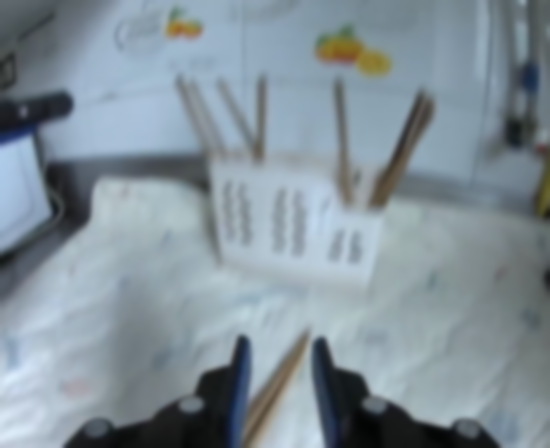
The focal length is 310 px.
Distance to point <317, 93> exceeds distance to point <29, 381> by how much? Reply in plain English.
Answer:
By about 17.9 centimeters.
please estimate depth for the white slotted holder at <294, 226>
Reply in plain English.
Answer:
Close to 32.9 centimeters.
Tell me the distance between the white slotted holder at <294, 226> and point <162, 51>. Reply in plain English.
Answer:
Roughly 35.4 centimeters.
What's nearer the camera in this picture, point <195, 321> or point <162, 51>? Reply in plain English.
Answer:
Point <195, 321>.
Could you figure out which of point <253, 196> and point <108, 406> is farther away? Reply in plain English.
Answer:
Point <253, 196> sits farther back.
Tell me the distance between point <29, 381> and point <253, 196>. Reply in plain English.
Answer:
That's roughly 31.4 centimeters.
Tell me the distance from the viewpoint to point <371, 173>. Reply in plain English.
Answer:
I'd estimate 33.9 centimeters.
